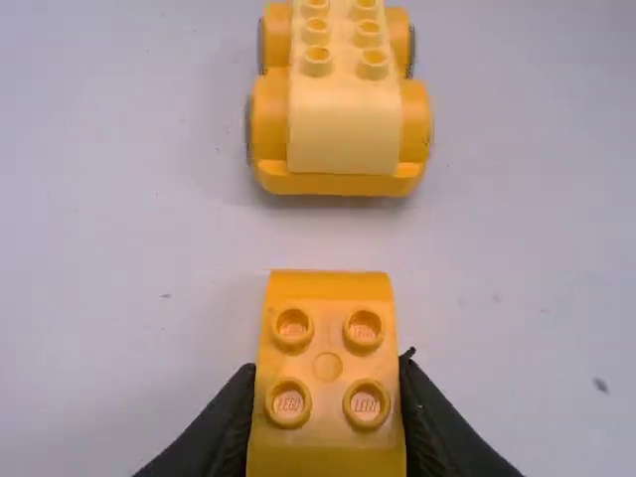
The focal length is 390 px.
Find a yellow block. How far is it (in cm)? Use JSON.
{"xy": [328, 417], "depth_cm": 8.2}
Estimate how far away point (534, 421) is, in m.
0.101
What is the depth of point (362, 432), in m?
0.081
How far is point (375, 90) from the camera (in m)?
0.111
